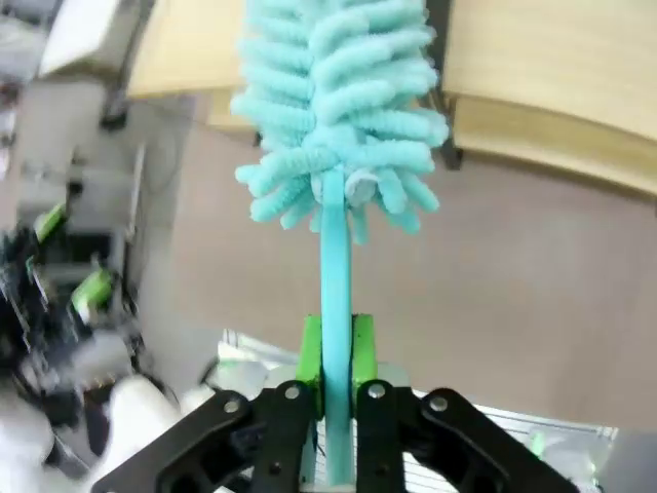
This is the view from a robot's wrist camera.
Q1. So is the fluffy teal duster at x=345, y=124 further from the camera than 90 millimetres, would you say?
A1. yes

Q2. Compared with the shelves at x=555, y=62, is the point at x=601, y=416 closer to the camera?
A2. no

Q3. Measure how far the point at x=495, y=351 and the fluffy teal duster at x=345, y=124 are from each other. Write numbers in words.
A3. five hundred eighty millimetres

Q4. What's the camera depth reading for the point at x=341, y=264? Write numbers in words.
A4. one hundred twenty-four millimetres

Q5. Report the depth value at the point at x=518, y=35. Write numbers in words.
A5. two hundred fifty-three millimetres

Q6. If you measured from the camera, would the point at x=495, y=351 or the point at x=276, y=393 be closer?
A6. the point at x=276, y=393

